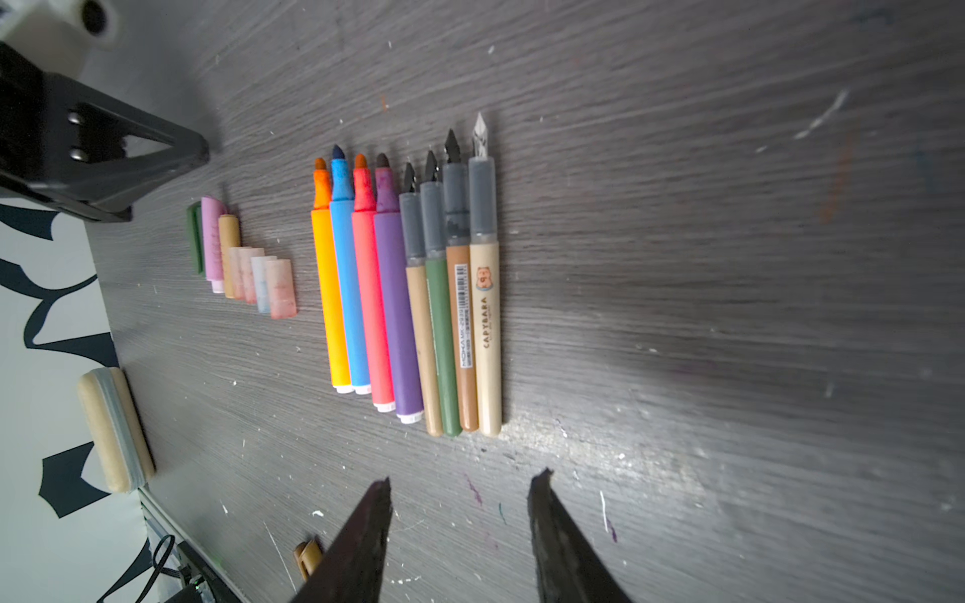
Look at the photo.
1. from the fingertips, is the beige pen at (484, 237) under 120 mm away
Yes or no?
yes
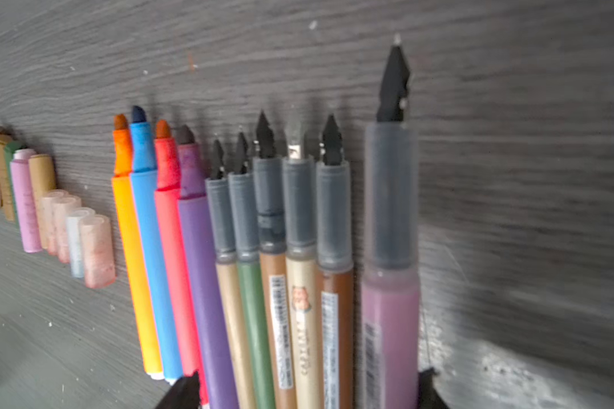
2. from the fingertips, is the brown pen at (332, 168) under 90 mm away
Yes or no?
yes
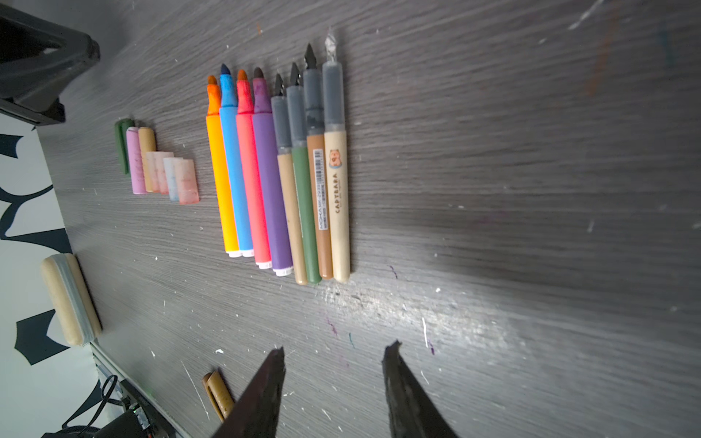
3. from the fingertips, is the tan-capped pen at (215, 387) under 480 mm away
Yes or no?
yes
